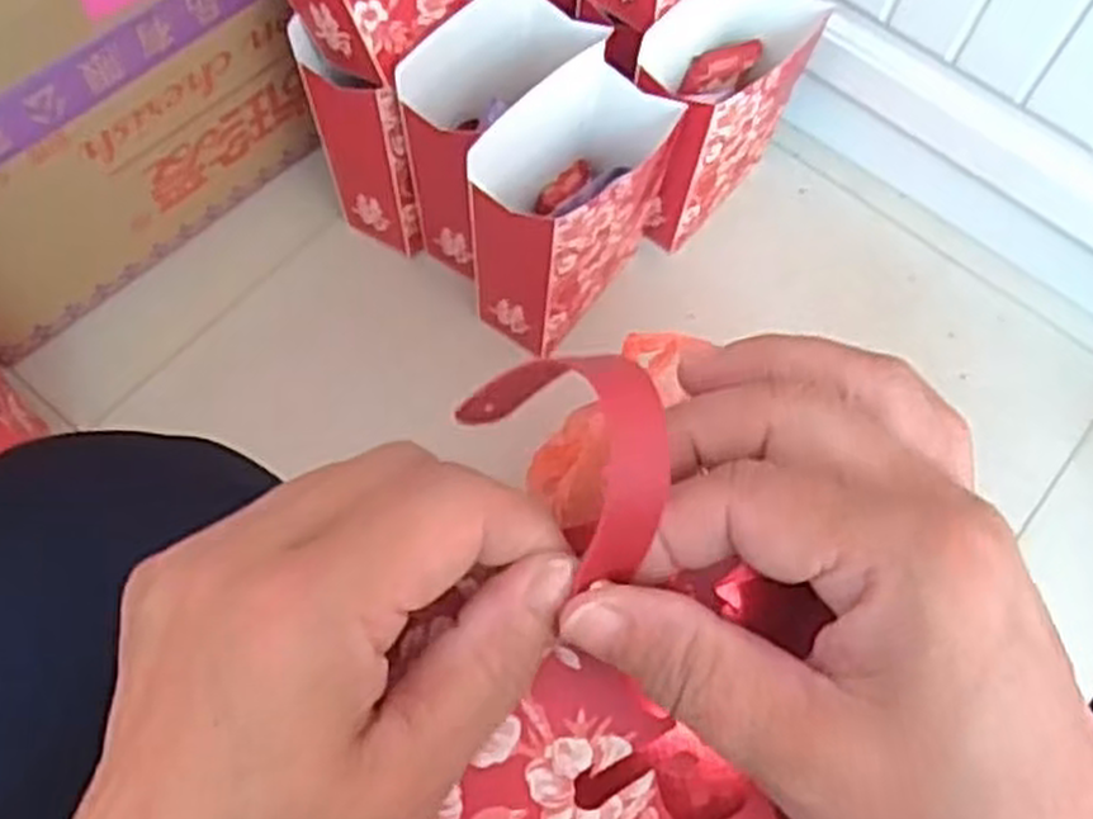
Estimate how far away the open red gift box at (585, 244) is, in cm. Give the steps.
Endpoints: (647, 93), (485, 322)
Physical span ~ 21.1 cm
Apparent span = sqrt((647 - 485)**2 + (322 - 93)**2) = 281 px
Focal length ~ 1010 px
Distance from the camera = focal length * physical span / apparent span = 1010 * 21.1 / 281 = 75.8 cm
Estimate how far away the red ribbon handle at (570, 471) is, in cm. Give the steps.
Endpoints: (496, 376), (634, 574)
Physical span ~ 5.2 cm
Apparent span = sqrt((634 - 496)**2 + (574 - 376)**2) = 241 px
Distance from the camera = focal length * physical span / apparent span = 1010 * 5.2 / 241 = 21.8 cm
